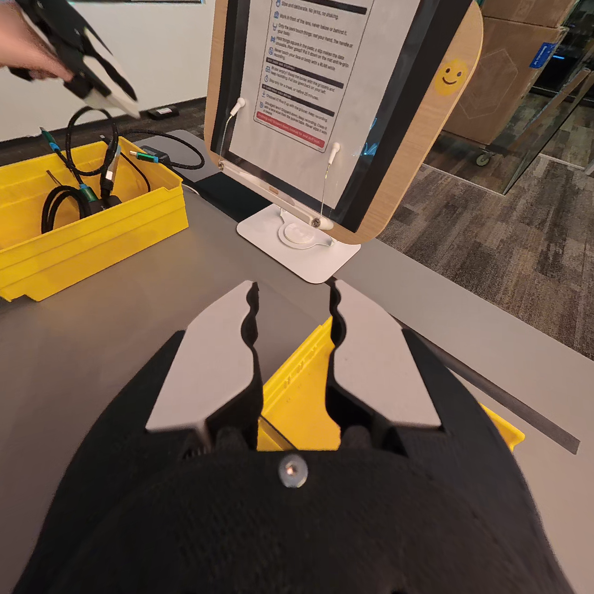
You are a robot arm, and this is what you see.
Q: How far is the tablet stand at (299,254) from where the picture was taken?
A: Close to 19.1 inches.
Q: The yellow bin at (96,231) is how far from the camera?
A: The camera is 14.8 inches from the yellow bin at (96,231).
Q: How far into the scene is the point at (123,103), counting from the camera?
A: Around 15.3 inches.
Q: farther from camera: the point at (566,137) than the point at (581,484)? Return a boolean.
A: True
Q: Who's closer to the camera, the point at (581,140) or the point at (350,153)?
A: It looks like the point at (350,153) is nearer.
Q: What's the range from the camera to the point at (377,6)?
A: 9.1 inches from the camera.
